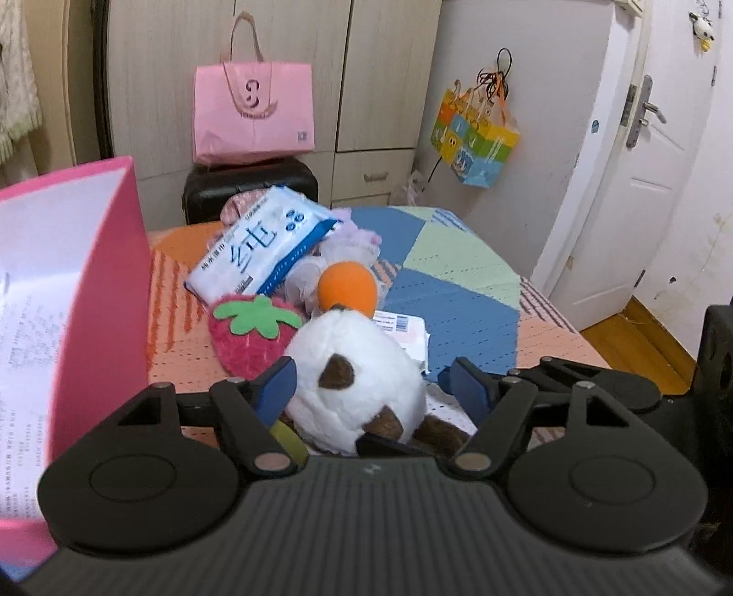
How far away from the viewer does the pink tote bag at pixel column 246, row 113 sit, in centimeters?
about 73.9cm
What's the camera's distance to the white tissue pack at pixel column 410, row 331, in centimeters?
about 24.1cm
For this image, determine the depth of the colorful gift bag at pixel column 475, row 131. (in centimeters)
about 82.6cm
